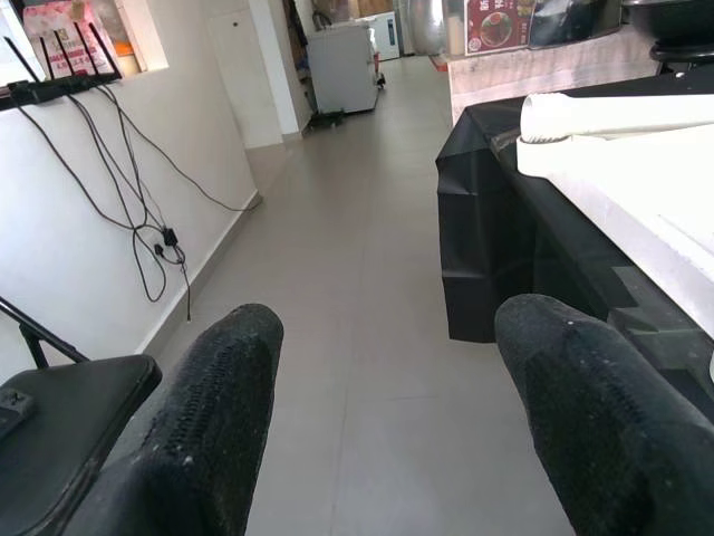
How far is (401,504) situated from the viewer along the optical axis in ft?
2.919

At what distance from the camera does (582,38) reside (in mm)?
1215

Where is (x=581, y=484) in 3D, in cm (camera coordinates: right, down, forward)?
(3.3, 3.2, 6.6)

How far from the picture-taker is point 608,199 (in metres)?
0.331

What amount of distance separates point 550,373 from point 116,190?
142.9 cm

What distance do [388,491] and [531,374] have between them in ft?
3.096

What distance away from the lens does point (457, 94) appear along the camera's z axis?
1.270 meters

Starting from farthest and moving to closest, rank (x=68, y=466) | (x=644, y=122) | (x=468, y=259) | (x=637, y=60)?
(x=637, y=60), (x=468, y=259), (x=68, y=466), (x=644, y=122)

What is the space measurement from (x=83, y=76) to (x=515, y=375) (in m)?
1.468

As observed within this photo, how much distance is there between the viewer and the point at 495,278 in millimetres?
903

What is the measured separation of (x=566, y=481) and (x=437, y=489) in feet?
3.078

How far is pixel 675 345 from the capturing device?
242mm

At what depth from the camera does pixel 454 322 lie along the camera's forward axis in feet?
3.293

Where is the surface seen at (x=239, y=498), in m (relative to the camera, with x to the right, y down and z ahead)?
(-0.018, 0.034, 0.066)

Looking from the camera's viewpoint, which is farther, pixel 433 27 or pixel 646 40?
pixel 433 27

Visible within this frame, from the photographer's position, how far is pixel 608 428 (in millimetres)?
63

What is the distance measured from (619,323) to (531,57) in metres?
1.177

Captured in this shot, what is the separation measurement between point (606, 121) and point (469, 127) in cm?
35.2

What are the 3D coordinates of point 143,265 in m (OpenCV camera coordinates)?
(-0.659, -0.002, 1.370)

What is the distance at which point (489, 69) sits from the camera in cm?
124.2

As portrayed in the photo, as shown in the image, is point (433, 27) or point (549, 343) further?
point (433, 27)

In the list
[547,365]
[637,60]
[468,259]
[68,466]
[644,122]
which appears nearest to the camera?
[547,365]
